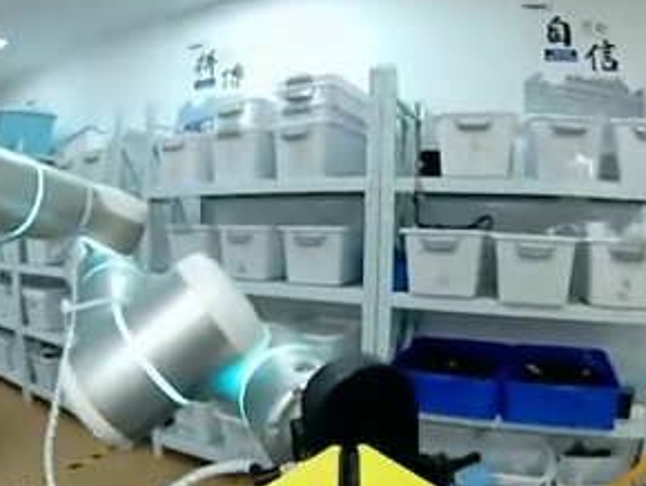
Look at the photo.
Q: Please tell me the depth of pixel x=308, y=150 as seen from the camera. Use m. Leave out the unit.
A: 1.83
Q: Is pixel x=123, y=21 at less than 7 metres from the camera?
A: yes
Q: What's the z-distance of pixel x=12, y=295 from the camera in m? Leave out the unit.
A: 2.83
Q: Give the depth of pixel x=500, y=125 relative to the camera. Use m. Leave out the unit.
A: 1.50
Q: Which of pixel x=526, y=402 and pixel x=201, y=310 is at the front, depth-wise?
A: pixel x=201, y=310
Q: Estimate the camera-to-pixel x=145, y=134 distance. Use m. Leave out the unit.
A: 2.19
